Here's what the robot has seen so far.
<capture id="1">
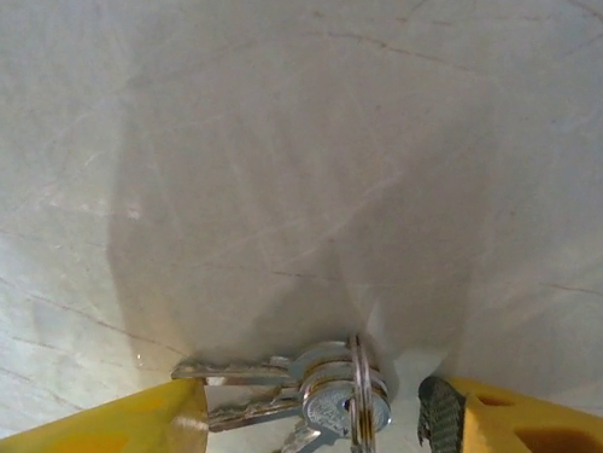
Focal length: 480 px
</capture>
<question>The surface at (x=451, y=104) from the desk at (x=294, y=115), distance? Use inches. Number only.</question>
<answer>1</answer>
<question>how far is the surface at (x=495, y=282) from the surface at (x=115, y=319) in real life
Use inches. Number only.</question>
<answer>3</answer>
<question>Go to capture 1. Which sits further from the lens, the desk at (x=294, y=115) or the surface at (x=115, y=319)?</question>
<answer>surface at (x=115, y=319)</answer>
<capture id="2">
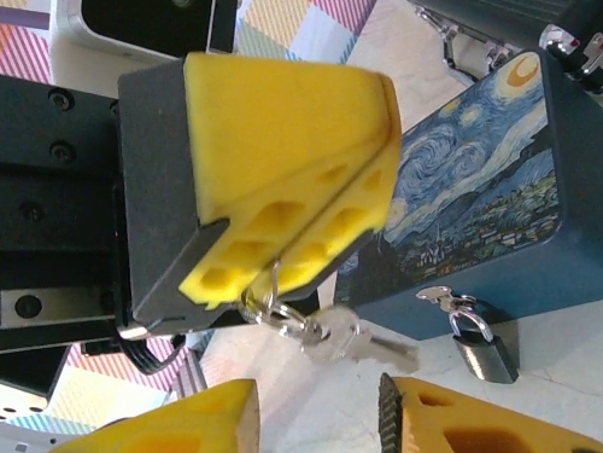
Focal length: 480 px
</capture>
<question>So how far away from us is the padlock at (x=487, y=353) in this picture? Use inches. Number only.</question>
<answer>10</answer>
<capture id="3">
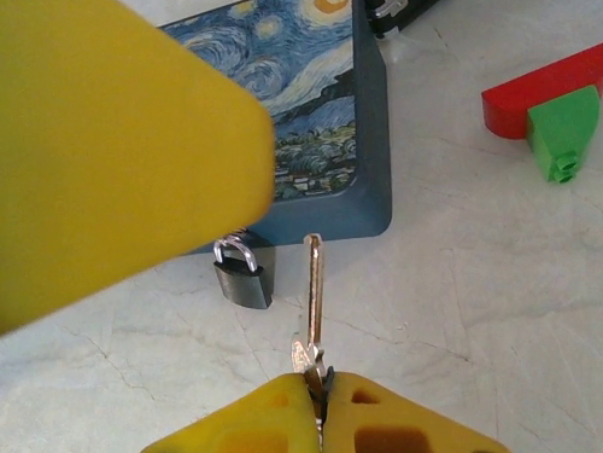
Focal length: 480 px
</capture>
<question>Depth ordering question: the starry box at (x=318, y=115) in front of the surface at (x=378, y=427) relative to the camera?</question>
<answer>nope</answer>
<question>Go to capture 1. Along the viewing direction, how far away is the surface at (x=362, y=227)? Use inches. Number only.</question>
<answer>3</answer>
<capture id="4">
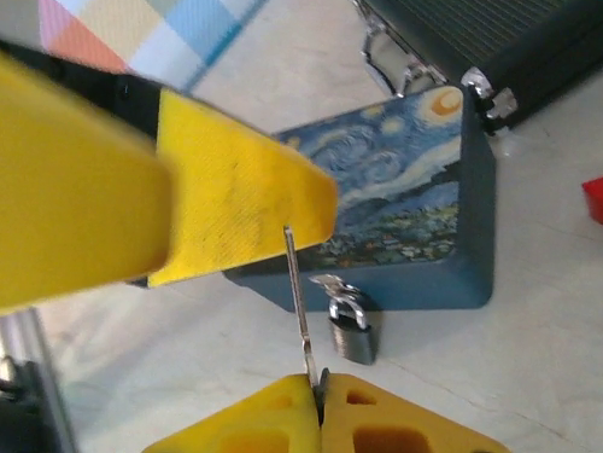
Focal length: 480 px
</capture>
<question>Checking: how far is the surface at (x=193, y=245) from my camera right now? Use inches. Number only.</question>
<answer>5</answer>
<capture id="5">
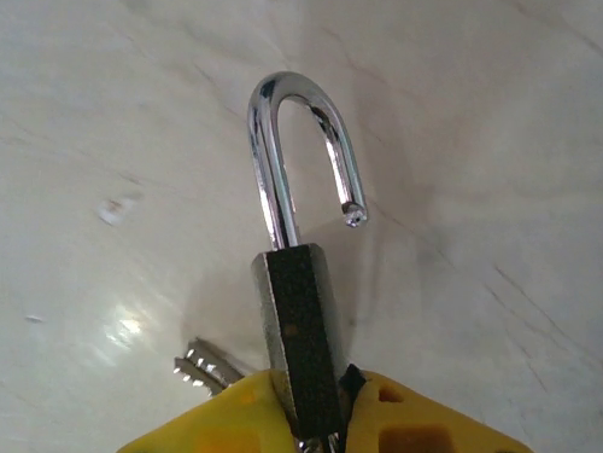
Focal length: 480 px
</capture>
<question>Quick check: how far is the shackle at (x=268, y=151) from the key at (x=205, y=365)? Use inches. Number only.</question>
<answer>2</answer>
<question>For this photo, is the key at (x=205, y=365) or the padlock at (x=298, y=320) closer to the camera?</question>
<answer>padlock</answer>
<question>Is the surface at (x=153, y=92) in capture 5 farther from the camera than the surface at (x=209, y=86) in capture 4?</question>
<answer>nope</answer>
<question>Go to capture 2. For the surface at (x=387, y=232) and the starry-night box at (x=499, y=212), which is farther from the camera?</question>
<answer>surface at (x=387, y=232)</answer>
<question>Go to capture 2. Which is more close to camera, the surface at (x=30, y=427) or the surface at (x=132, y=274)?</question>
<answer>surface at (x=132, y=274)</answer>
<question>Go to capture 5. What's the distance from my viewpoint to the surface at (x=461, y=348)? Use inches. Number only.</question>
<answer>4</answer>
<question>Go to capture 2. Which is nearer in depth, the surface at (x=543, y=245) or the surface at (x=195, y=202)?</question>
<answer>surface at (x=195, y=202)</answer>
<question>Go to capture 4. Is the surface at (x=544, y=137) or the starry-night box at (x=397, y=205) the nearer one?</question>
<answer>starry-night box at (x=397, y=205)</answer>
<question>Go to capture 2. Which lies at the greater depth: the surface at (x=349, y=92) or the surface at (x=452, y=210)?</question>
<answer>surface at (x=452, y=210)</answer>
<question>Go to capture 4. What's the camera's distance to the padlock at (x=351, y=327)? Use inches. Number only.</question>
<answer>12</answer>
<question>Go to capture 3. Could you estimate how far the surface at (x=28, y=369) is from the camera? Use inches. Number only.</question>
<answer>14</answer>
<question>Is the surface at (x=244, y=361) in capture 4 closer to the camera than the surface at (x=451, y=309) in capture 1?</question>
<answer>nope</answer>
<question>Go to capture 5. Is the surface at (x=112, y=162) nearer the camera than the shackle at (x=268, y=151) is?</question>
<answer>nope</answer>
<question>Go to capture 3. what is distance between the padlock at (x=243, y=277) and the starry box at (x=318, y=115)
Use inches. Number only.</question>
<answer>4</answer>
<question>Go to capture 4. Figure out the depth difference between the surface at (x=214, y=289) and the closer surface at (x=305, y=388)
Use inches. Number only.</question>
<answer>14</answer>
